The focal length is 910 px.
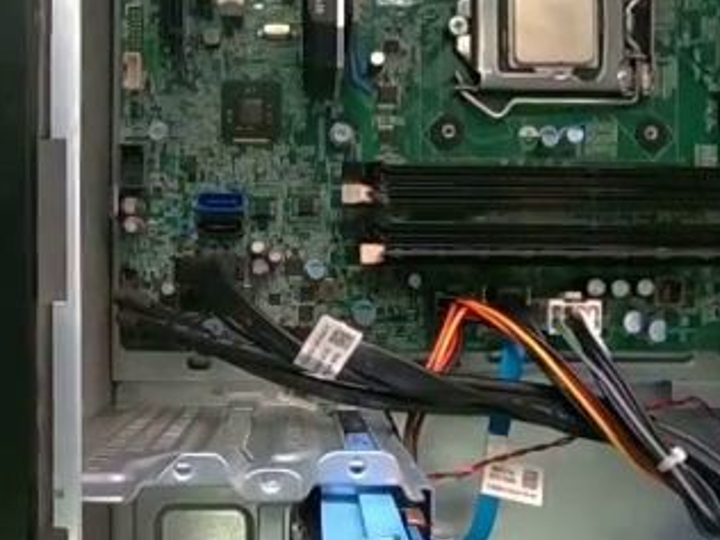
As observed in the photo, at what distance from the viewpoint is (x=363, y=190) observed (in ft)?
1.018

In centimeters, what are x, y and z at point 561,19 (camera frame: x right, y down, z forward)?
(7.2, -9.0, 33.2)

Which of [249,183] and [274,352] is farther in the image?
[249,183]

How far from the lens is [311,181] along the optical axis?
1.075ft

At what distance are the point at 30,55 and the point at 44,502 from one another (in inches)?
3.36

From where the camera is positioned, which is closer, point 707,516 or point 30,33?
point 30,33

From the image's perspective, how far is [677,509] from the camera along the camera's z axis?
35.6 centimetres

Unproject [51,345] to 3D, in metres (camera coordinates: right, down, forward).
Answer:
(-0.061, 0.015, 0.173)

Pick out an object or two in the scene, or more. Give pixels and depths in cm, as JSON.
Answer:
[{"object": "grey metal drive cage", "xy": [192, 481], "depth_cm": 18.3}]

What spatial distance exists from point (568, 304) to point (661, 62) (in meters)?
0.100

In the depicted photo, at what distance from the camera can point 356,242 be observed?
0.323 m

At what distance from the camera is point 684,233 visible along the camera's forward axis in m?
0.331

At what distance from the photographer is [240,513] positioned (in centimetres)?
33.8

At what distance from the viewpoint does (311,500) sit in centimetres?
19.1

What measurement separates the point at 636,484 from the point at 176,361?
0.184 metres

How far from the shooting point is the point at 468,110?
0.333 meters

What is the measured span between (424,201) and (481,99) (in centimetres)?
4.4
